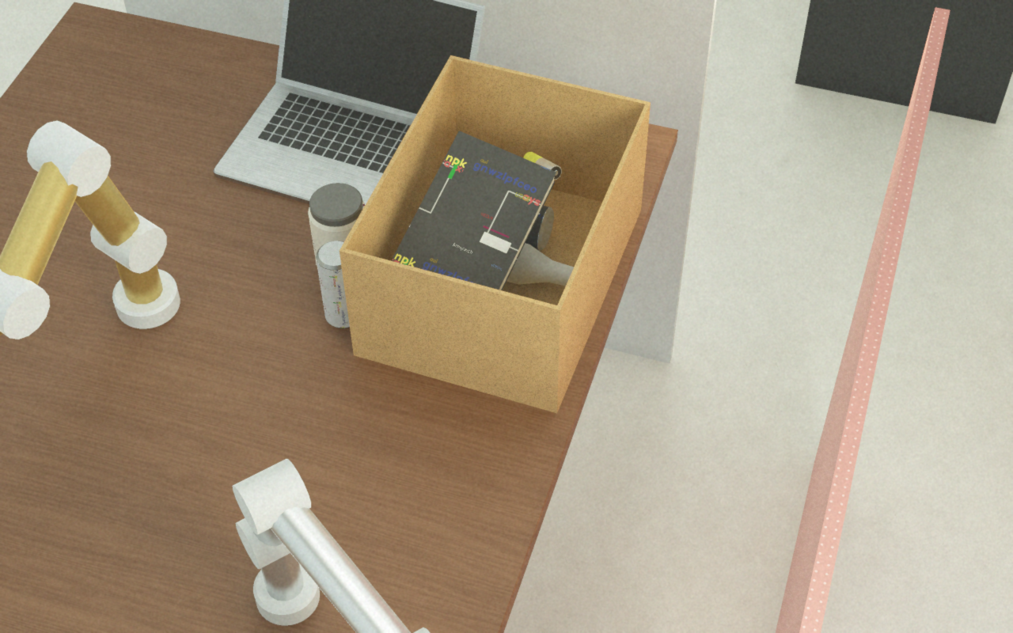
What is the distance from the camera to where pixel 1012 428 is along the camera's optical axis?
301.8 cm

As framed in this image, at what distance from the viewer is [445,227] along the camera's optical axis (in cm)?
207.9

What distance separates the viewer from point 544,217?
7.233ft

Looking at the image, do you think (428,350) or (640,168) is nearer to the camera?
(428,350)

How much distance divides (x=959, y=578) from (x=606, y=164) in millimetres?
1132

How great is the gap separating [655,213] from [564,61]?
0.368 m

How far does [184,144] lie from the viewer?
2.401m

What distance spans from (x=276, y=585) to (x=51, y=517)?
352 millimetres

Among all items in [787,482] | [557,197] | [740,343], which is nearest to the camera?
[557,197]

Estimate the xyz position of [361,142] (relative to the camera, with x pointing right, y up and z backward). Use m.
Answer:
(-0.227, 0.273, -2.383)

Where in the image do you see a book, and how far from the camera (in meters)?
[476,214], 2.087 meters

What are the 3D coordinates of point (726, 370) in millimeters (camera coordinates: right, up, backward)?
(449, -111, -3114)

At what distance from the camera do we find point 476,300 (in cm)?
194.1

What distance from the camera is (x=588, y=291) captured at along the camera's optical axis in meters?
2.053

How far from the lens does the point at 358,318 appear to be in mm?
2061

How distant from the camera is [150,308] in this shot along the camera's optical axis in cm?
214.3

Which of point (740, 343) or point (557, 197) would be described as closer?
point (557, 197)

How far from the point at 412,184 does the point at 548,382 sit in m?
0.365
